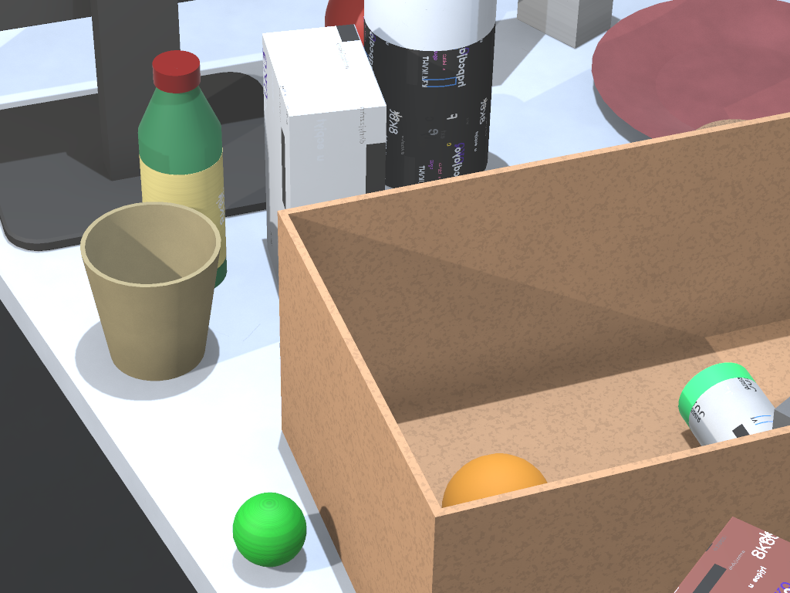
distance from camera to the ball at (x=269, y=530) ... 4 ft
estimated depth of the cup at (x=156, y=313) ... 4 ft
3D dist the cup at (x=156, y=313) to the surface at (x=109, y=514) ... 3 ft
